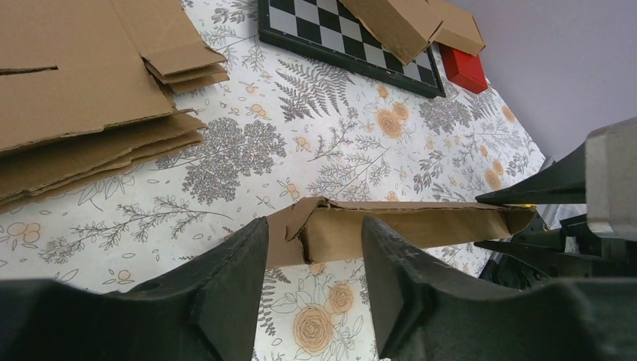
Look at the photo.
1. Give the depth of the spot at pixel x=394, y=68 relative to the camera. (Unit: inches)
18.7
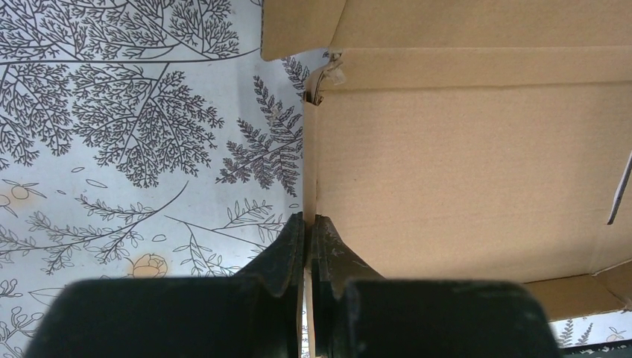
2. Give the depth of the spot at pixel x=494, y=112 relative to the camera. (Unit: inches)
6.4
